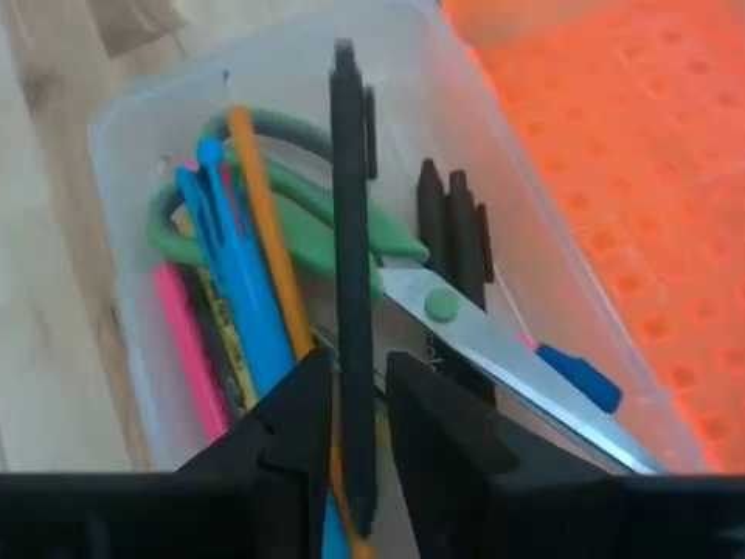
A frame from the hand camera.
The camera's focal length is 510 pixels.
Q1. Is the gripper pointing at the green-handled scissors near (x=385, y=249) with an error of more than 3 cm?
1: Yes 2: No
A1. 2

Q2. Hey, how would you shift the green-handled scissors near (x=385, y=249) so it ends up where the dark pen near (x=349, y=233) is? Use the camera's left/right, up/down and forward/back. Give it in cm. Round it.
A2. 1 cm left; 0 cm up; 4 cm back.

